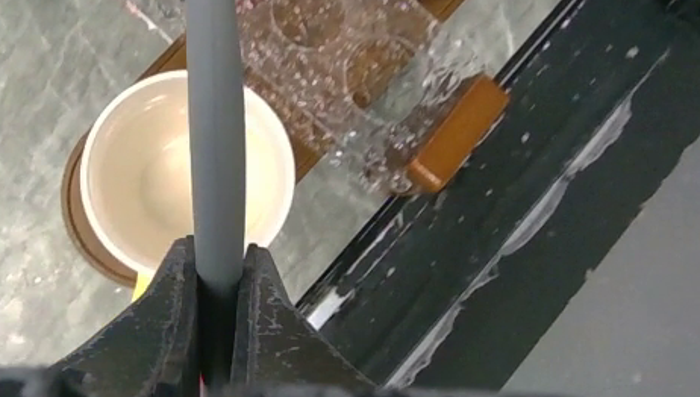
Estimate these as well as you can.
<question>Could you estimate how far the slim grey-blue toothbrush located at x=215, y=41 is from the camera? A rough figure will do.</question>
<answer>About 0.10 meters</answer>
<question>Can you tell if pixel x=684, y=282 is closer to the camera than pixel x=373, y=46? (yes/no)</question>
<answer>No</answer>
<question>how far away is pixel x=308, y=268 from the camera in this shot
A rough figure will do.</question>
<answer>About 0.38 meters</answer>
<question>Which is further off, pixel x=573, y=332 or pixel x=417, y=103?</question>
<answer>Pixel x=573, y=332</answer>
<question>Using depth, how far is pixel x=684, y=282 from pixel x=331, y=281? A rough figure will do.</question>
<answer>About 0.23 meters</answer>
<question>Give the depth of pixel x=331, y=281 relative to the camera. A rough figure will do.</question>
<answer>About 0.39 meters</answer>
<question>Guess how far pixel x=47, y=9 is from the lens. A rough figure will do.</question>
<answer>About 0.35 meters</answer>
